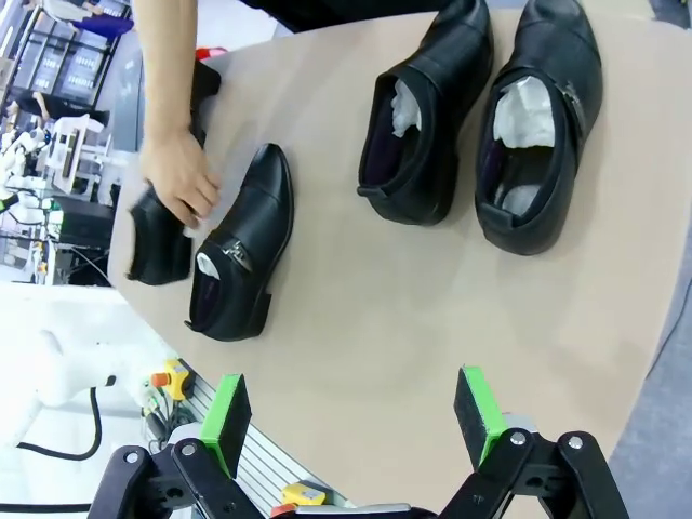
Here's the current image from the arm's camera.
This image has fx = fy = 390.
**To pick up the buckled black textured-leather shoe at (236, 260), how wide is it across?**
98 millimetres

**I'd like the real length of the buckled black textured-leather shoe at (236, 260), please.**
275 millimetres

